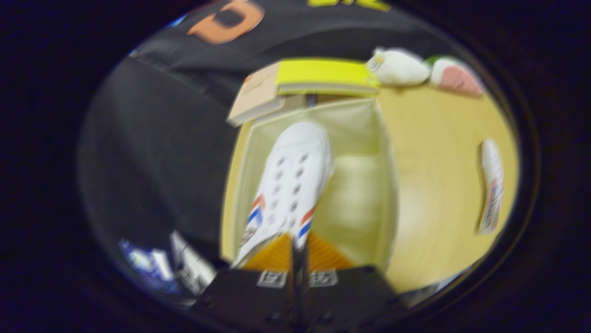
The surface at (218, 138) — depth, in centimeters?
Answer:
72.0cm
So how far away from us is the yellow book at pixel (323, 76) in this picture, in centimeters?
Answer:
29.1cm
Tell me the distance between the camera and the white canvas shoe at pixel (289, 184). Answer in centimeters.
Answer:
14.2cm
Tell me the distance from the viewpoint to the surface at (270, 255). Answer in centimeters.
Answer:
9.1cm
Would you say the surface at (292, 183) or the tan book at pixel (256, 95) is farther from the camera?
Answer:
the tan book at pixel (256, 95)
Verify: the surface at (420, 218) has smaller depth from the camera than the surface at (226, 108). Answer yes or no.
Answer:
yes
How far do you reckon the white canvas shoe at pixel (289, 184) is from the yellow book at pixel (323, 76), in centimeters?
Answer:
32.4cm
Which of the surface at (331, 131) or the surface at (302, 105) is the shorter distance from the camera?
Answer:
the surface at (331, 131)
